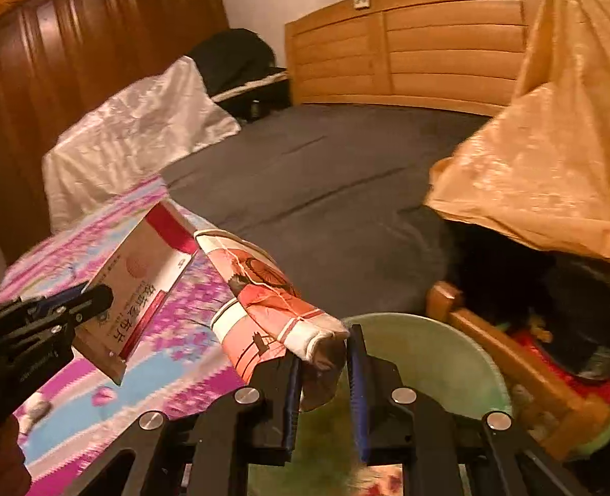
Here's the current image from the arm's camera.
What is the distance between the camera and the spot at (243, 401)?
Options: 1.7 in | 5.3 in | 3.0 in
3.0 in
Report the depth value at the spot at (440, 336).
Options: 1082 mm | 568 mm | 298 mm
298 mm
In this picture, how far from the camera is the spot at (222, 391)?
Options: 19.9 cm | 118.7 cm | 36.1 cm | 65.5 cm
36.1 cm
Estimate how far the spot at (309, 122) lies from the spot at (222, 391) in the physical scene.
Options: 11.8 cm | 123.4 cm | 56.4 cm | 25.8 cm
123.4 cm
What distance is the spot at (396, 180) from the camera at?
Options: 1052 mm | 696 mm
696 mm
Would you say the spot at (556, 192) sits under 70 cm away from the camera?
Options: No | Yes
Yes
